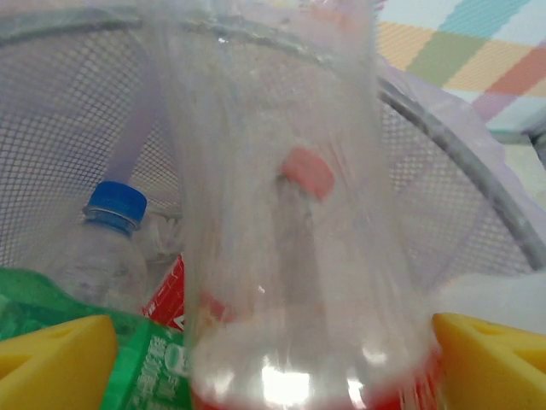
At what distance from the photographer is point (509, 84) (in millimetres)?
523

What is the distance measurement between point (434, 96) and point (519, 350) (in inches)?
4.43

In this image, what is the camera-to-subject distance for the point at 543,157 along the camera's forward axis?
26.55 inches

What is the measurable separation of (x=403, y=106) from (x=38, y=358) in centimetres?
15.1

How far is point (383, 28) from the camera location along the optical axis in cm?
38.1

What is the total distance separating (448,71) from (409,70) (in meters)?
0.064

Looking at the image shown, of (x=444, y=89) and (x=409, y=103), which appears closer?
(x=409, y=103)

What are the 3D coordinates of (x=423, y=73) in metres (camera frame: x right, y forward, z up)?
(0.216, 0.462, 0.185)

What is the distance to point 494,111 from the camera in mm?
587

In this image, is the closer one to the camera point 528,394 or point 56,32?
point 528,394

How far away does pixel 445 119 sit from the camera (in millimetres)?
145

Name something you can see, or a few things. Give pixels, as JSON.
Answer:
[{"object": "clear bottle", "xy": [290, 214]}, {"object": "green bottle", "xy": [146, 368]}, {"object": "blue-capped bottle", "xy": [112, 209]}, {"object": "bin", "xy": [461, 163]}]

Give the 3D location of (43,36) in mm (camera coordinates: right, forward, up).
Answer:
(-76, 112, 58)

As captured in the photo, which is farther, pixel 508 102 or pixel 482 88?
pixel 508 102

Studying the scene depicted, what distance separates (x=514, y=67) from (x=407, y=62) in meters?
0.187

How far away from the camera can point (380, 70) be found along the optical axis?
14.5 centimetres

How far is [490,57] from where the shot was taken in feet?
1.503

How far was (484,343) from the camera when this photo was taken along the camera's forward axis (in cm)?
7.1
